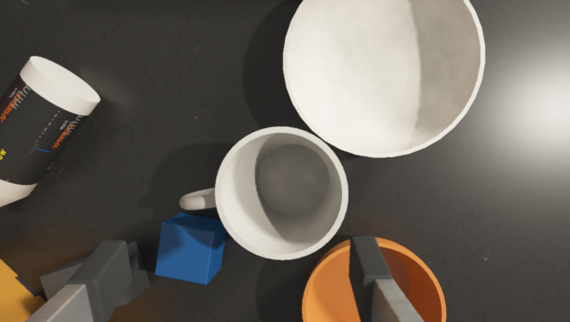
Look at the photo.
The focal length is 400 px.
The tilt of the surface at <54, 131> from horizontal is 63°.
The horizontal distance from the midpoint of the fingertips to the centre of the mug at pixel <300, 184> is 1.4 cm.
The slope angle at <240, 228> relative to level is 86°.
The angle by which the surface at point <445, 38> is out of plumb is 38°.
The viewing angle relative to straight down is 7°.
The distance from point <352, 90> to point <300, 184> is 9.4 cm.
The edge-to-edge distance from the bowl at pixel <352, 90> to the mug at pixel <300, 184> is 0.5 cm.
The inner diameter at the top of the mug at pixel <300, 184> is 7.9 cm.
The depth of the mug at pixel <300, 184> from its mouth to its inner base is 9.9 cm.
